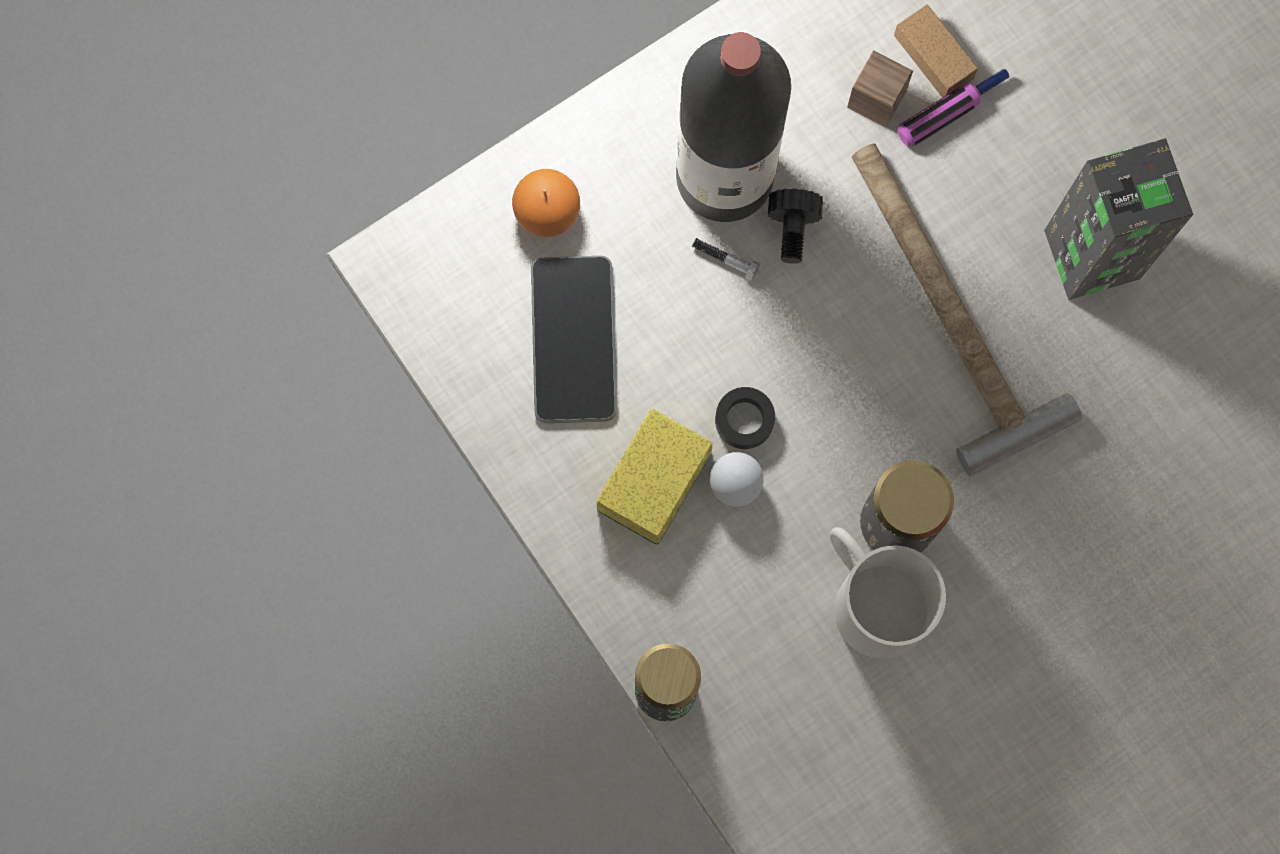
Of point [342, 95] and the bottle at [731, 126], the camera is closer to the bottle at [731, 126].
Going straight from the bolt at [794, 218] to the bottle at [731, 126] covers 0.22 metres.
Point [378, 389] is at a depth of 2.96 metres.
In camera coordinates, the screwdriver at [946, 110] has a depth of 2.06 metres.
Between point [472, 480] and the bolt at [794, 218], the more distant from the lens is point [472, 480].
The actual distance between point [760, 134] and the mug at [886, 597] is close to 0.43 metres.
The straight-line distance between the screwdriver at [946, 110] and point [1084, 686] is 0.52 metres.
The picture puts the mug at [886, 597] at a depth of 1.99 metres.
